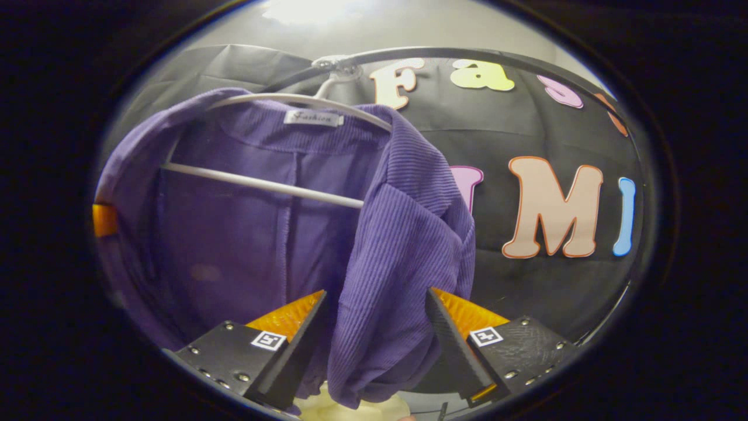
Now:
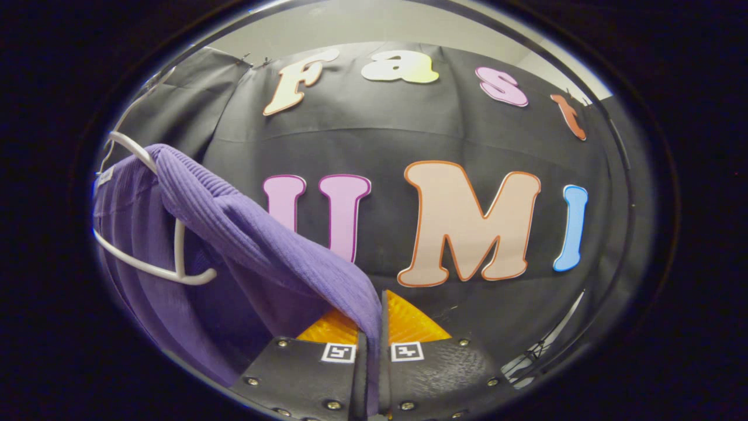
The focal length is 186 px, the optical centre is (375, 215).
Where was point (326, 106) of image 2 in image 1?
[433, 110]
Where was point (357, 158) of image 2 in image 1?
[471, 153]
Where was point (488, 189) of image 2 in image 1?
[567, 179]
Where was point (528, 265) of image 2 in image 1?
[596, 246]
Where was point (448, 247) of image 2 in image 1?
[540, 224]
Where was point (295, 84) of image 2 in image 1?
[394, 89]
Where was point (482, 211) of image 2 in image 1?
[564, 196]
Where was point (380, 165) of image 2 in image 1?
[488, 159]
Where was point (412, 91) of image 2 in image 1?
[498, 98]
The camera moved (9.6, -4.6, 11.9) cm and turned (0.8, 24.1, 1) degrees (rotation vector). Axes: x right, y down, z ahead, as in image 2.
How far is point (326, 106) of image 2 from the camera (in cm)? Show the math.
In image 1: (433, 110)
Lens distortion: too large to triangulate
Depth: about 41.7 cm
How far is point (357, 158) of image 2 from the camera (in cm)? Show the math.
In image 1: (471, 153)
Lens distortion: too large to triangulate
Depth: about 39.1 cm
